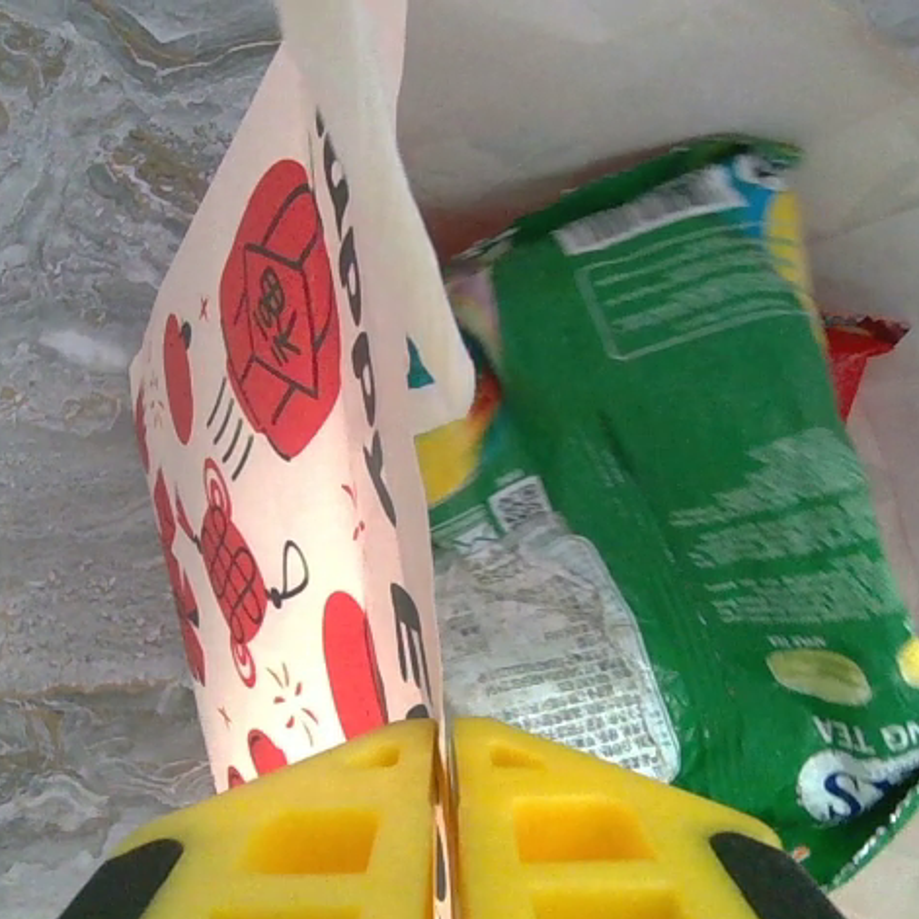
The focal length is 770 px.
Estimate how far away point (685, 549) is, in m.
0.146
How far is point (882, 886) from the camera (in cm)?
19.2
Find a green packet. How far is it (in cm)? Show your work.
Position in the image: (660, 418)
Opposite edges: (551, 205), (854, 871)
Apparent size = √((854 - 551)² + (871 - 205)²) = 732 px
Physical size ≈ 13.9 cm
Distance = focal length × physical size / apparent size = 770 × 13.9 / 732 = 14.6 cm
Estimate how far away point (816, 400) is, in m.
0.138
